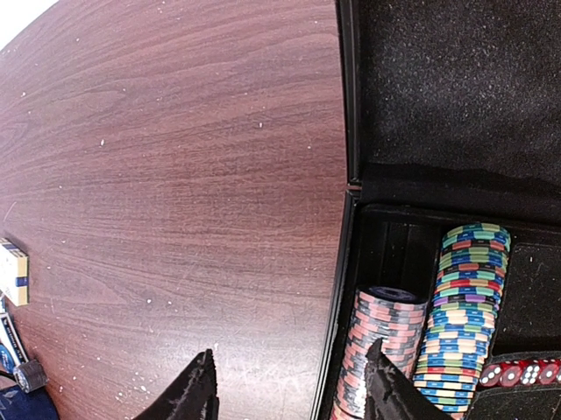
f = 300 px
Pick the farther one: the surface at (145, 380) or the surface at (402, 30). The surface at (145, 380)
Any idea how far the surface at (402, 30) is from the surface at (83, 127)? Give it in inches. 11.8 in
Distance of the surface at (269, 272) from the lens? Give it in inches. 7.5 in
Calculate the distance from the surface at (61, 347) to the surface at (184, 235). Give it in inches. 9.2 in
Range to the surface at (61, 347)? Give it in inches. 9.8 in
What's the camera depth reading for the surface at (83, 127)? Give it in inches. 9.8 in
